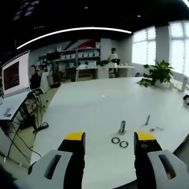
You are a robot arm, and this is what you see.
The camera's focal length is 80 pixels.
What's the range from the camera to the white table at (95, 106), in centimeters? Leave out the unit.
54.9

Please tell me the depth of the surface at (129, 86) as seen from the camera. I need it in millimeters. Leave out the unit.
865

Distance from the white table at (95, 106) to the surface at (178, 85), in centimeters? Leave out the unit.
141.9

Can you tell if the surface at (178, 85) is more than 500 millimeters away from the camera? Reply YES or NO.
YES

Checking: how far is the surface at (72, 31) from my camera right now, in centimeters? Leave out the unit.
409.4

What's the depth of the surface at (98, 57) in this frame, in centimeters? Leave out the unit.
506.3

